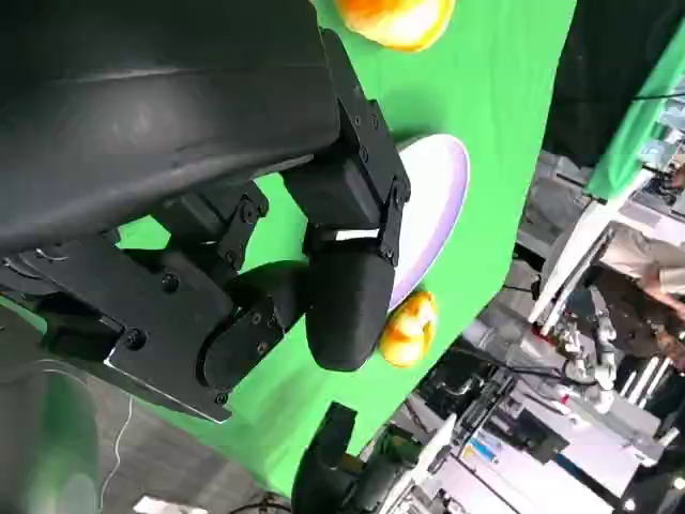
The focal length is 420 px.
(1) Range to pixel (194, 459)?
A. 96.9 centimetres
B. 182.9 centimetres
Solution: B
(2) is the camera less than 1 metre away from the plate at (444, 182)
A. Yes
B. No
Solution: A
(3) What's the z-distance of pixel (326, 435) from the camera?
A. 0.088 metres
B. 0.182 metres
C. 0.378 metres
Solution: C
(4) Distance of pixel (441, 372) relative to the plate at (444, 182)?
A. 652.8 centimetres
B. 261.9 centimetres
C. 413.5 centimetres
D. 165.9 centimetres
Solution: B
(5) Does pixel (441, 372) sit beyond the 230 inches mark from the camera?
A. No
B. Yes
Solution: A
